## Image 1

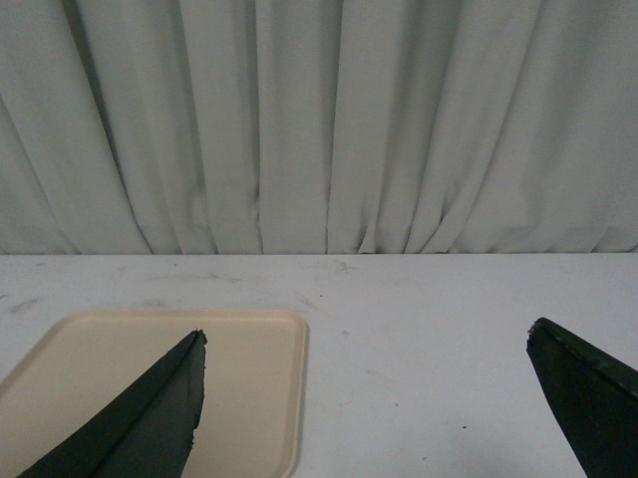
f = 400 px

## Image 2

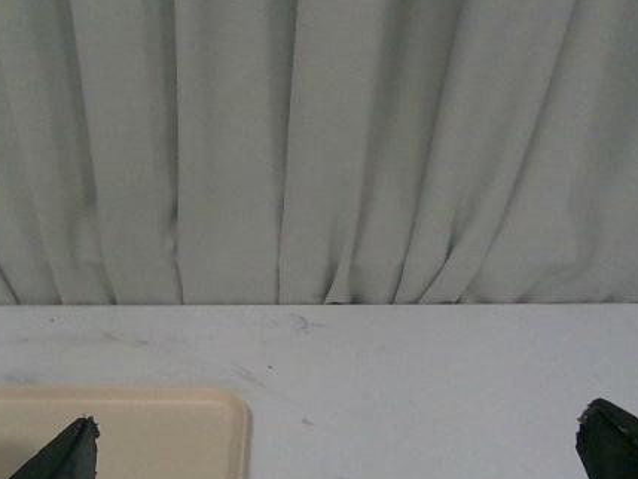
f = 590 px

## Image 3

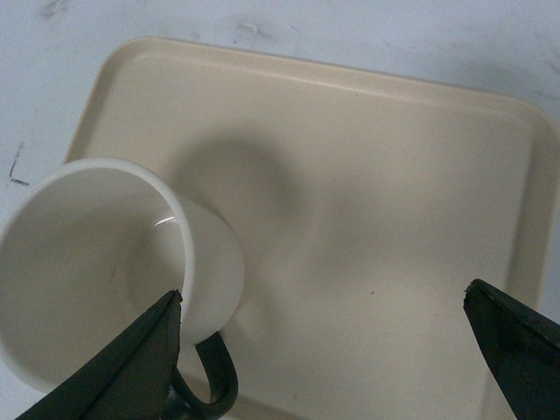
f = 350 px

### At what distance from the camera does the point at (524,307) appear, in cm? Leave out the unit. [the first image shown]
51.8

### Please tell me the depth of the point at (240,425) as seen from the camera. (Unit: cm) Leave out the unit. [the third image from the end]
36.7

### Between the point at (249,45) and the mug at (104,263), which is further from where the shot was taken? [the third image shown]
point at (249,45)

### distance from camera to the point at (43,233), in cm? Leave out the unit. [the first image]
59.0

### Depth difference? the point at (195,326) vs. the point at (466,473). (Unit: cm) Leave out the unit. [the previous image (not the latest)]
15.3

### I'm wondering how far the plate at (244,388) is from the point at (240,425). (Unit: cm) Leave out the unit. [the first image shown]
4.3

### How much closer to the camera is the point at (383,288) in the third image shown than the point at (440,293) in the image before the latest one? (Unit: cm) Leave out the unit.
42.6

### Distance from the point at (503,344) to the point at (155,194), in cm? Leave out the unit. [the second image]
35.9

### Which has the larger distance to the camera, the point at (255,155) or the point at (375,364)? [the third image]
point at (255,155)

